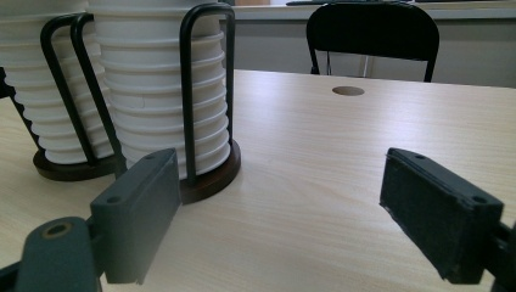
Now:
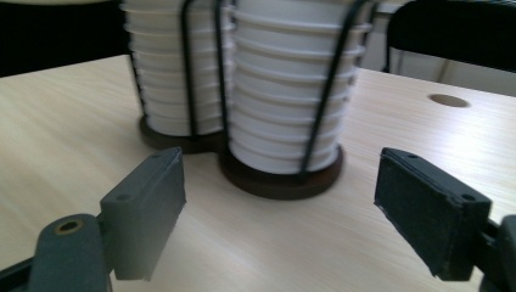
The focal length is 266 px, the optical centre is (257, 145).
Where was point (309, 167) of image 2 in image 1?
[199, 170]
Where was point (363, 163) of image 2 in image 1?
[261, 158]
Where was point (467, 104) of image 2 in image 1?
[362, 91]
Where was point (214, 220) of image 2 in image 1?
hidden
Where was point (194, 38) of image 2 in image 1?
[66, 66]
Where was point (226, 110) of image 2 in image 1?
[115, 131]
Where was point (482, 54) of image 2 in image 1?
[386, 47]
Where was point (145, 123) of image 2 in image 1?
[44, 157]
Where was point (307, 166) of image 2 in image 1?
[196, 169]
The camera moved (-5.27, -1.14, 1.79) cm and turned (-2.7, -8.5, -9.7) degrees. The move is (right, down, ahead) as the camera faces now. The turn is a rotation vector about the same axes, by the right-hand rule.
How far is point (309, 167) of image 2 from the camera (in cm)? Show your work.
In image 1: (199, 170)
Lens distortion: small
With the camera's turn undone = (199, 170) rotated by (2.7, 8.5, 9.7) degrees = (237, 150)
Disparity in x = 237 − 309 = -72 px
Pixels from centre = 237 − 257 = -20 px
Depth = (focal length × move right − pixels from centre × move ahead) / disparity = (266 × (-5.27) − (-20) × 1.79) / (-72) = (-1401.82 − (-35.8)) / (-72) = -1366.02 / (-72) = 19.0 cm
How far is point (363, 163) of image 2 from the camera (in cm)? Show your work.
In image 1: (261, 158)
Lens distortion: small
With the camera's turn undone = (261, 158) rotated by (2.7, 8.5, 9.7) degrees = (299, 149)
Disparity in x = 299 − 363 = -64 px
Pixels from centre = 299 − 257 = 42 px
Depth = (focal length × move right − pixels from centre × move ahead) / disparity = (266 × (-5.27) − 42 × 1.79) / (-64) = (-1401.82 − 75.18) / (-64) = -1477 / (-64) = 23.1 cm
